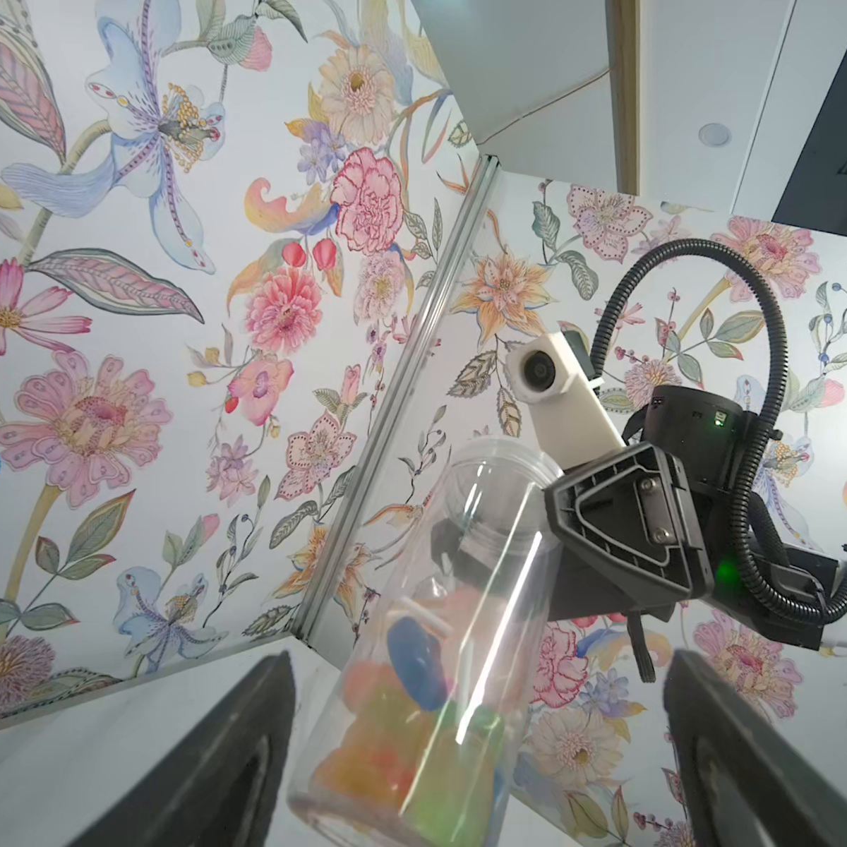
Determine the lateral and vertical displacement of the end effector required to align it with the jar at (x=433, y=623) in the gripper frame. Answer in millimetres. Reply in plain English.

The sideways and vertical offset from the gripper's axis to the jar at (x=433, y=623) is 15 mm to the left and 28 mm down.

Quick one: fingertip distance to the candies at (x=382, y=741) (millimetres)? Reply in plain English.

The distance from the fingertips to the candies at (x=382, y=741) is 46 mm.

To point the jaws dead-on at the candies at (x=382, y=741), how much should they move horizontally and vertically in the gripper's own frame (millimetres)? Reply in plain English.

To line the gripper up with the candies at (x=382, y=741) in its own frame, it should move 25 mm to the left and 37 mm down.

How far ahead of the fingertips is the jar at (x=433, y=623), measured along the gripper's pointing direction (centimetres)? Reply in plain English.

For the fingertips to be even with the jar at (x=433, y=623), the arm must advance 3.7 cm.

